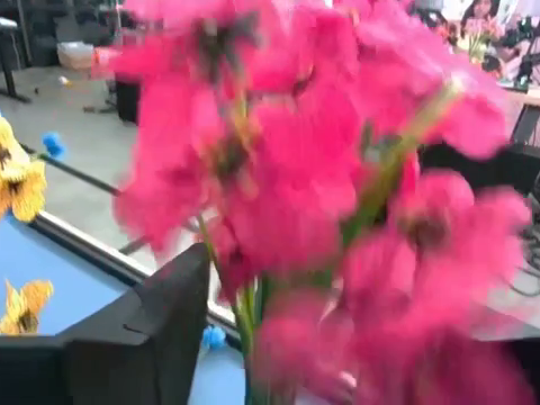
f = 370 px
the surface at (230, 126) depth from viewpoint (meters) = 0.081
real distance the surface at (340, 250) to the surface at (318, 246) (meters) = 0.005
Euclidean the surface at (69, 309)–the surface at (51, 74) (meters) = 4.937
